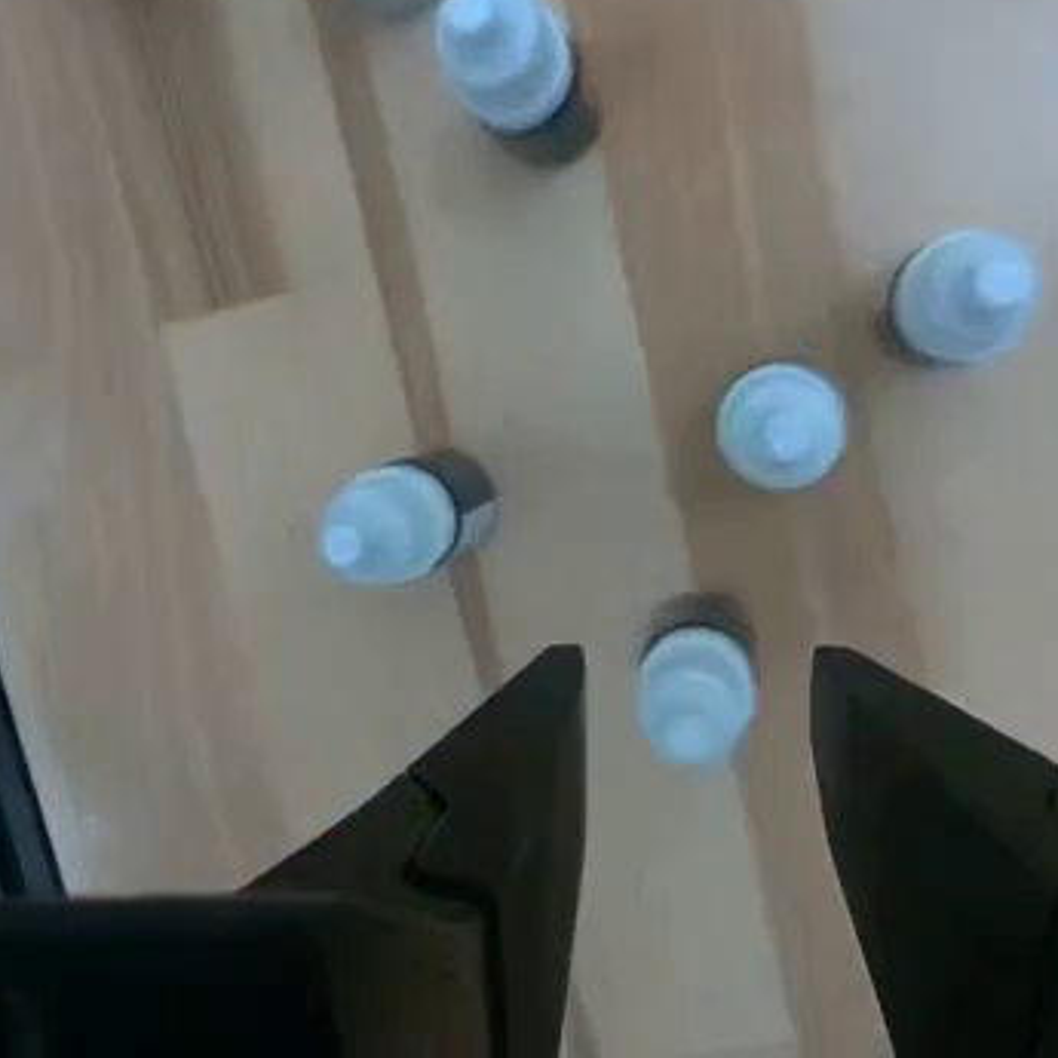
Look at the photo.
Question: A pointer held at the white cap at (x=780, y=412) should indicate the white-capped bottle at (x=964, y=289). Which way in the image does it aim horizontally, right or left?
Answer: right

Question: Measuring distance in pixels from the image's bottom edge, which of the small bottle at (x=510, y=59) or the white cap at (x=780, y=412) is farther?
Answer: the small bottle

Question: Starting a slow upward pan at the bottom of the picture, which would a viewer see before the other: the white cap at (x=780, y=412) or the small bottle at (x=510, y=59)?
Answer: the white cap

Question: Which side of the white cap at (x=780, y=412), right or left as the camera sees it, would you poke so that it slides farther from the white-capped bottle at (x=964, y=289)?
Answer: right

